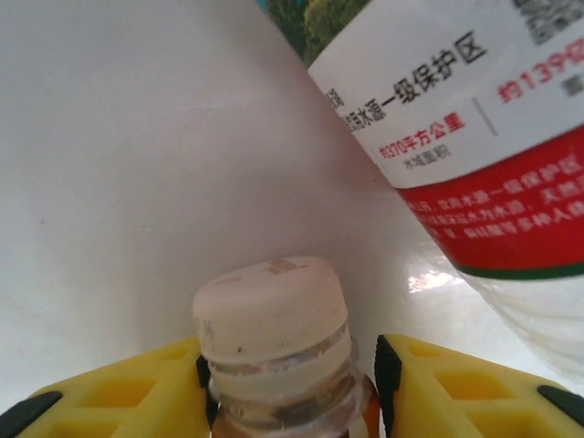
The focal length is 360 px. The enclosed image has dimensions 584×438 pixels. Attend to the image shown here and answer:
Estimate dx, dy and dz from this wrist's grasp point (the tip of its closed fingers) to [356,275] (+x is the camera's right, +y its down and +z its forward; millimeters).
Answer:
(15, -20, 1)

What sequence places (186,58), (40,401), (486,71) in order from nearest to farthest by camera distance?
(486,71)
(40,401)
(186,58)

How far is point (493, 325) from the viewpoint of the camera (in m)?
0.099

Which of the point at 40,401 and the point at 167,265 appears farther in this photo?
the point at 167,265

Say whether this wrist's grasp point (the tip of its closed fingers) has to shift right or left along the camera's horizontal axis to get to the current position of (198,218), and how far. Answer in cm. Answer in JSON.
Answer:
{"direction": "left", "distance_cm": 2.5}

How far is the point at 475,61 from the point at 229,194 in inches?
2.45

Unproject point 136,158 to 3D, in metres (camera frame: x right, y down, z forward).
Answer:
(-0.038, -0.014, 0.086)

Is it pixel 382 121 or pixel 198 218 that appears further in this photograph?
pixel 198 218

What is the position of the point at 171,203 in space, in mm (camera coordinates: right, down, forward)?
(-30, -4, 89)

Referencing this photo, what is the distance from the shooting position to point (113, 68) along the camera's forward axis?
0.082 meters

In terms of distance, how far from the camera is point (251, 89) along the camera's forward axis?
84 millimetres

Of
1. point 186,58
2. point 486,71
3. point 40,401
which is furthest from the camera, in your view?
point 186,58

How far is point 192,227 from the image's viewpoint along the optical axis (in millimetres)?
90

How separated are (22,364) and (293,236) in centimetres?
8.1

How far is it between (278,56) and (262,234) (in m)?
0.043

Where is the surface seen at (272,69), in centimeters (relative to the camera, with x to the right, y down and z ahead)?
(-0.5, -3.5, 8.3)

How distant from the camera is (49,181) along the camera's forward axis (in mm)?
86

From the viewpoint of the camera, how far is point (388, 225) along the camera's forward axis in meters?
0.092

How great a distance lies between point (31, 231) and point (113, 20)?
5.4 cm

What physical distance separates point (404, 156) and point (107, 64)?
0.071 meters

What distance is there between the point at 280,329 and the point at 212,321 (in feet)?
0.044

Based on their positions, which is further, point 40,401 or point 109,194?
point 109,194

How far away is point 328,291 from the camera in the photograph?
0.236 ft

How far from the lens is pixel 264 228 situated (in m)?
0.091

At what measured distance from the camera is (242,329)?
0.065 m

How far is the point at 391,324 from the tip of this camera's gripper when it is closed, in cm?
2.7
